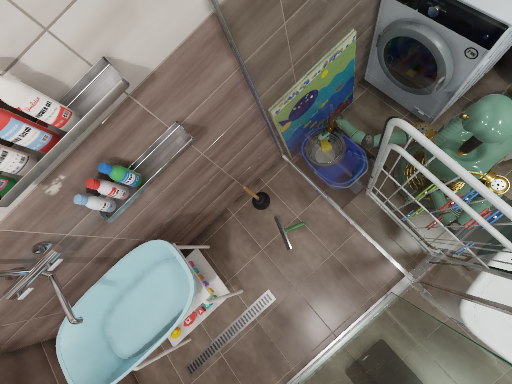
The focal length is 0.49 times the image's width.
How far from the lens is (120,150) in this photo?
3.045 feet

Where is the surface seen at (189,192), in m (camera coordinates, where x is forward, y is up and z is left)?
(1.453, -0.003, 0.370)

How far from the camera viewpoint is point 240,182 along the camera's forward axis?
5.944 feet

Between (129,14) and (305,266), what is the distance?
1.579 metres

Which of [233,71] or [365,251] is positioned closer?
[233,71]

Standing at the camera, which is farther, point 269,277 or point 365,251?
point 269,277

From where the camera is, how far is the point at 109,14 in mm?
619

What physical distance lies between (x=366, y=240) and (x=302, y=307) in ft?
1.967

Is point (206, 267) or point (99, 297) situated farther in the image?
point (206, 267)

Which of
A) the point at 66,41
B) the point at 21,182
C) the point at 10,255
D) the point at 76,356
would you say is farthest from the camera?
the point at 76,356

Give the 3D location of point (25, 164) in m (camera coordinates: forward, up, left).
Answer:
(0.657, 0.069, 0.581)

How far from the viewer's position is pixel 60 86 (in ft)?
2.163

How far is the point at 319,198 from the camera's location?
181.7 cm

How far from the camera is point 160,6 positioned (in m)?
0.679

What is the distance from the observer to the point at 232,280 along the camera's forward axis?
1.847m

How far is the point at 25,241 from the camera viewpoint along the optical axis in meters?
0.939

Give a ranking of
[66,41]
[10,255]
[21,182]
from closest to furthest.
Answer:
[66,41] < [21,182] < [10,255]

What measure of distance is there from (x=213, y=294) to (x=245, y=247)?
0.389m

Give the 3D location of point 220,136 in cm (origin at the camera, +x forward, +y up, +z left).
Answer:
(126.9, 27.0, 17.3)

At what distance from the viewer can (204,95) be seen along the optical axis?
100.5 centimetres

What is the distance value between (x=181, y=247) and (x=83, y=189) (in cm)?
70.7

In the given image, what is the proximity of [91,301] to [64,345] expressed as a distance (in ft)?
0.698

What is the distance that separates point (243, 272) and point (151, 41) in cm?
150.1
